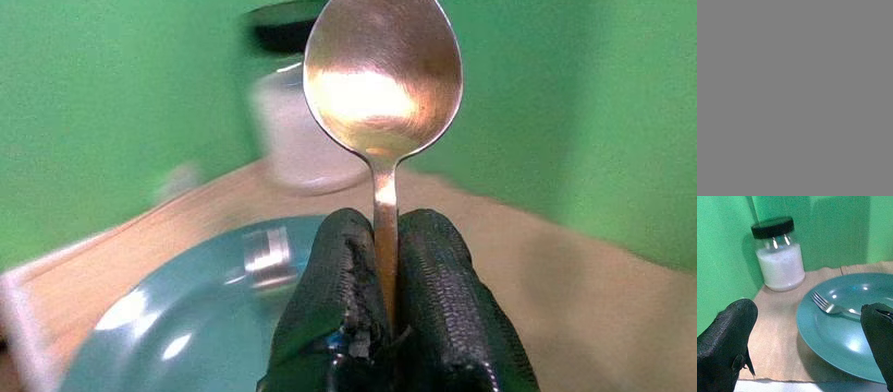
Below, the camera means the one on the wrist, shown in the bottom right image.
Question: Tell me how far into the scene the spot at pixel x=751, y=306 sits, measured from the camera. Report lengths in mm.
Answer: About 93 mm

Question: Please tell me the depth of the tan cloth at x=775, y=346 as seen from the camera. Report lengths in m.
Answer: About 0.262 m

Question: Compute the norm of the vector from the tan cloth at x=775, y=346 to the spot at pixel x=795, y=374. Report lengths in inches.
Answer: About 2.3 in

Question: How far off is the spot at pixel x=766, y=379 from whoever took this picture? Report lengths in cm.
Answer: About 21.9 cm

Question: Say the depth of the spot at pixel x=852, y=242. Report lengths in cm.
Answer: About 42.7 cm

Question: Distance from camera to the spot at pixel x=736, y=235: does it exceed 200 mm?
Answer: Yes

